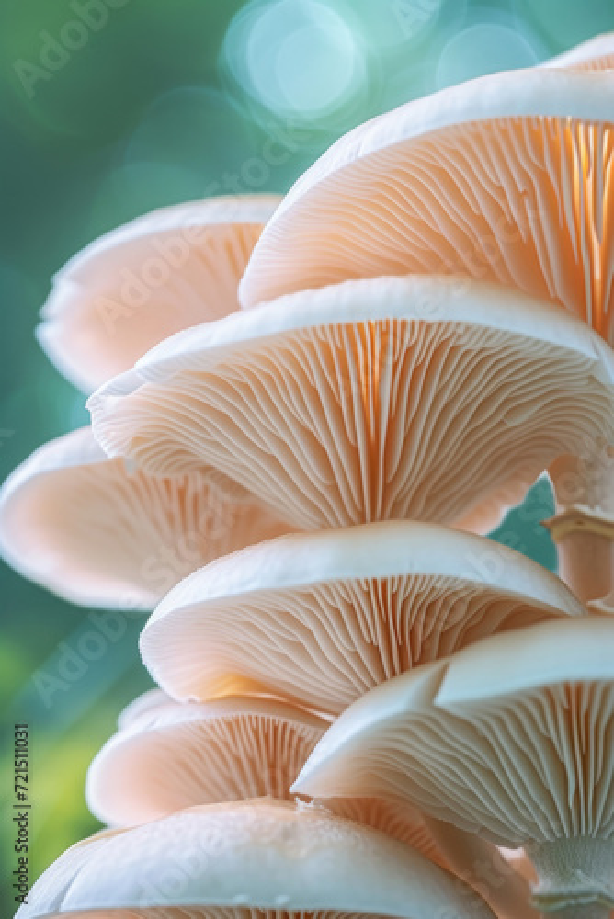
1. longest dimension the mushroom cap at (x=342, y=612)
around 6.0 centimeters
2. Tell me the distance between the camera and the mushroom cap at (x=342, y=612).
around 24.6 centimeters
